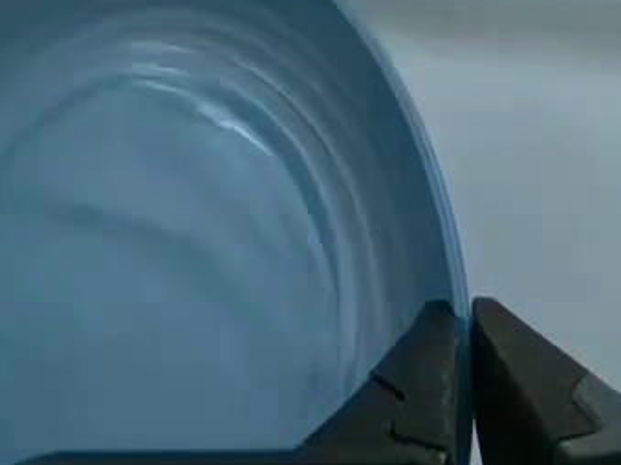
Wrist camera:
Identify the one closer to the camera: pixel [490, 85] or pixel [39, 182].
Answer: pixel [39, 182]
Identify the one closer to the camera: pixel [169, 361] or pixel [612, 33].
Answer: pixel [169, 361]
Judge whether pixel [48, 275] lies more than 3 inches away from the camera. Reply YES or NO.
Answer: YES
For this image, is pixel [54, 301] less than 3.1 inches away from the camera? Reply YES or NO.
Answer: NO
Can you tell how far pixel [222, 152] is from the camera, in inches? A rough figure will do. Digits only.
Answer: 6
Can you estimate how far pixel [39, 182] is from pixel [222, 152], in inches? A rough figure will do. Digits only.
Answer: 2
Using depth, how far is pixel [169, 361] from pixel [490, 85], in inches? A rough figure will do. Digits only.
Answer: 7
